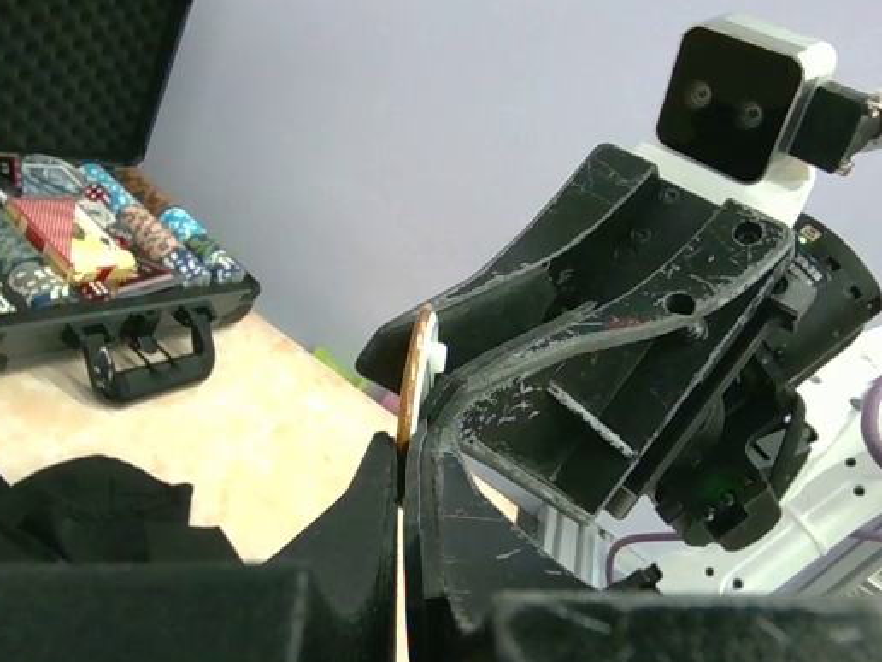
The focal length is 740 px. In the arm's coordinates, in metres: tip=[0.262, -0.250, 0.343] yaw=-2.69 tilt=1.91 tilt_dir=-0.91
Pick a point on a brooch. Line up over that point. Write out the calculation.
Brooch: pixel (421, 370)
Spot straight below the gripper: below the picture
Offset right in the picture ≈ -0.004 m
Offset up in the picture ≈ 0.015 m
Picture right, in the arm's axes = (cos(yaw), sin(yaw)) = (cos(-2.69), sin(-2.69)) = (-0.900, -0.436)
Picture up, in the arm's axes = (-sin(yaw), cos(yaw)) = (0.436, -0.900)
Move = offset right × picture right + offset up × picture up = -0.004 × (-0.900, -0.436) + 0.015 × (0.436, -0.900) = (0.010, -0.012) m
Goal = tip + move = (0.262, -0.250) + (0.010, -0.012) = (0.272, -0.262) m
Distance to move = √(0.010² + (-0.012)²) = 0.016 m
Lined up before moving (within 0.02 m)? 0.016 < 0.02, so yes
